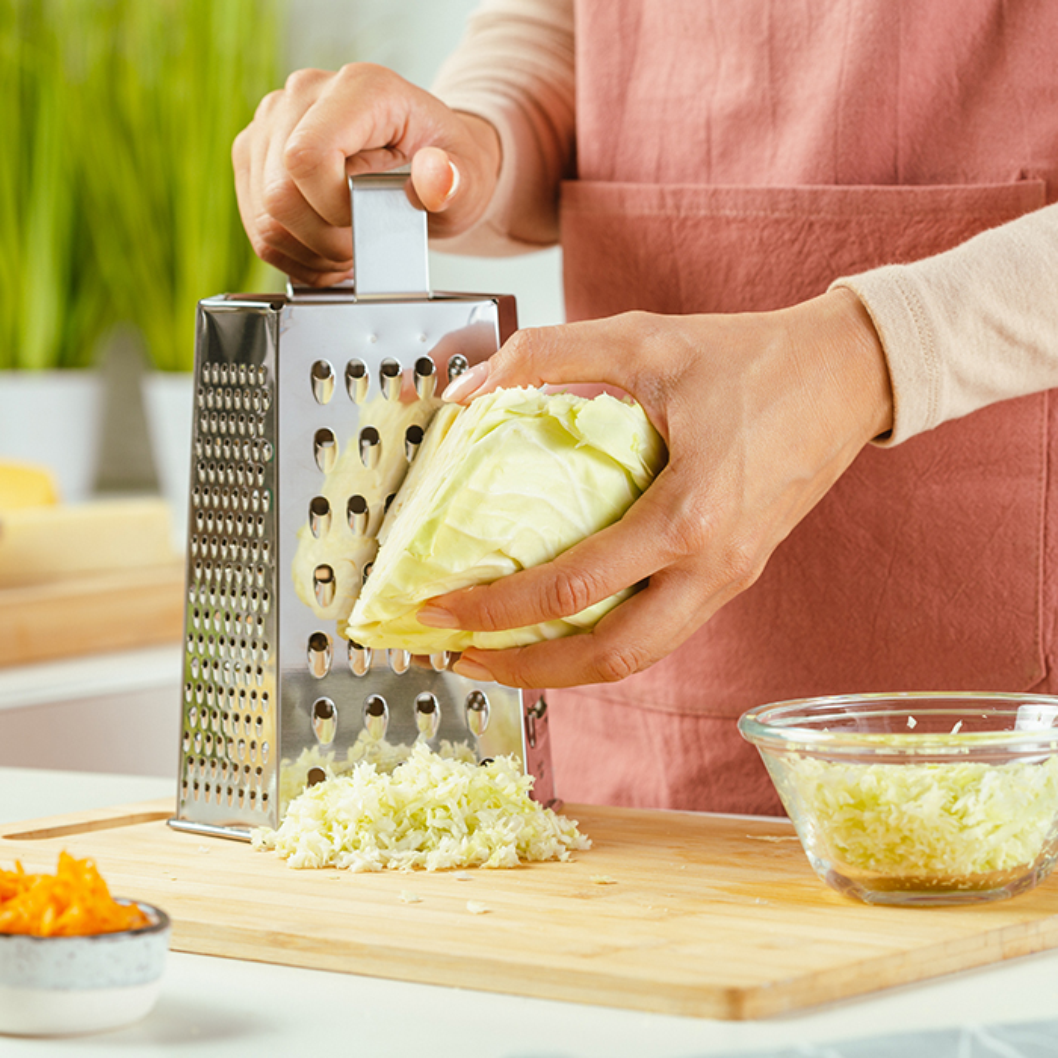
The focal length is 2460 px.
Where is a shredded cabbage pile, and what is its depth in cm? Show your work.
Position in the image: (422, 819)
Edge pixels: (253, 835), (573, 822)
Size in the image = √((573 − 253)² + (835 − 822)²) = 320 px
Physical size ≈ 10.9 cm
Depth = focal length × physical size / size in the image = 2460 × 10.9 / 320 = 83.8 cm
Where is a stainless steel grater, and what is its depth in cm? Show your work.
Position in the image: (316, 528)
Edge pixels: (275, 822), (357, 179)
Size in the image = √((357 − 275)² + (822 − 179)²) = 648 px
Physical size ≈ 23.2 cm
Depth = focal length × physical size / size in the image = 2460 × 23.2 / 648 = 88.1 cm
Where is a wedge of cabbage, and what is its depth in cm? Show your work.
Position in the image: (502, 510)
Edge pixels: (348, 637), (635, 404)
Size in the image = √((635 − 348)² + (637 − 404)²) = 370 px
Physical size ≈ 11.9 cm
Depth = focal length × physical size / size in the image = 2460 × 11.9 / 370 = 79.1 cm
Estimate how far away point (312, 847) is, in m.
0.820
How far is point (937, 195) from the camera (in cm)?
93.0
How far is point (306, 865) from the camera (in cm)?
81.6
